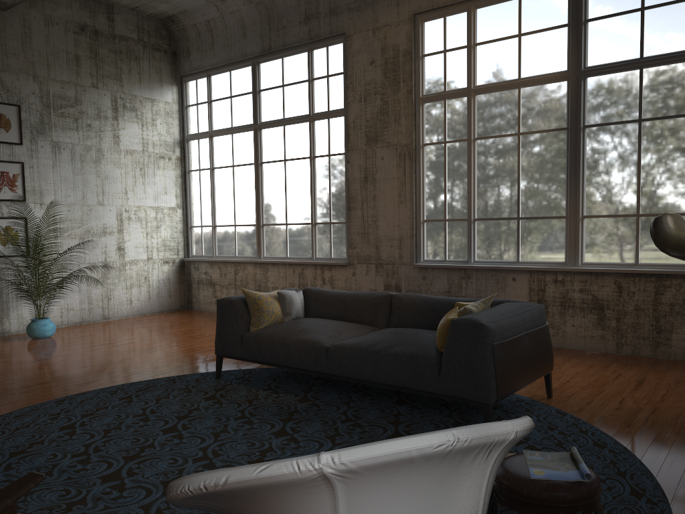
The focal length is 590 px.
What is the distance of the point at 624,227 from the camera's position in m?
6.68

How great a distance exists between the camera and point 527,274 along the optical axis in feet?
24.0

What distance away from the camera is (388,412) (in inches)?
187

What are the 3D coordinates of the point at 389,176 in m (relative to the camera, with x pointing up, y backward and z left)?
(1.41, -8.40, -0.67)

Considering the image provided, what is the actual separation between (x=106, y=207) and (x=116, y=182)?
475 mm

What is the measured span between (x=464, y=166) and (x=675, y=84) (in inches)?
98.9

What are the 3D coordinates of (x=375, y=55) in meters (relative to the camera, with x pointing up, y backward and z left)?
(3.12, -8.40, -0.47)

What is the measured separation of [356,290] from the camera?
8893mm

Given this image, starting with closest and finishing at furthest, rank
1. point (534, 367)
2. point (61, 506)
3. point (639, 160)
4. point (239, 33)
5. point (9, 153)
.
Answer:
point (61, 506) → point (534, 367) → point (639, 160) → point (9, 153) → point (239, 33)

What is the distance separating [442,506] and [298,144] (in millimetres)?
8569

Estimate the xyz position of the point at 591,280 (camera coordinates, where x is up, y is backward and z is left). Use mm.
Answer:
(-46, -6867, -2886)

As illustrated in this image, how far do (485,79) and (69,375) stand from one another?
601cm

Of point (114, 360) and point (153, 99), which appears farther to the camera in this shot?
point (153, 99)

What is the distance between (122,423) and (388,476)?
3828 mm

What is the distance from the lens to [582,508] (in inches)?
89.3

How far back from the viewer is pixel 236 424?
178 inches

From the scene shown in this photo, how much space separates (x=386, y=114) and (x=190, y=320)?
464 centimetres

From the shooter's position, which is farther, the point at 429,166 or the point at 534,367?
the point at 429,166

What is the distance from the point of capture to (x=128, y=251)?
10.3 metres

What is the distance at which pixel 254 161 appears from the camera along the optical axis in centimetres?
1002

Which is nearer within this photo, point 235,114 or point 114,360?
point 114,360

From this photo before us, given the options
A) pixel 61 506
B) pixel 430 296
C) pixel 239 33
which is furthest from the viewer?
pixel 239 33

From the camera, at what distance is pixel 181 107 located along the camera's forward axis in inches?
434
